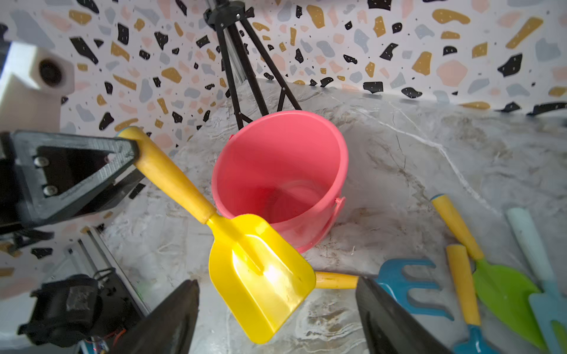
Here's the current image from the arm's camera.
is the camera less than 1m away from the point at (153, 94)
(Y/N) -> Y
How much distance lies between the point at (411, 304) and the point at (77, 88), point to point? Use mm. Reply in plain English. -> The point at (411, 304) and the point at (77, 88) sit about 830mm from each other.
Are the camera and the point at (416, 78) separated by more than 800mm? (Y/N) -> N
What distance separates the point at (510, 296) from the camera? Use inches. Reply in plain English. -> The estimated depth of the point at (510, 296) from the camera is 11.0in.
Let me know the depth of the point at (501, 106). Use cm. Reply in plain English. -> The point at (501, 106) is at a depth of 43.9cm.
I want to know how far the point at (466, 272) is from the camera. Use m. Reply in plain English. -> The estimated depth of the point at (466, 272) from the camera is 0.293m.
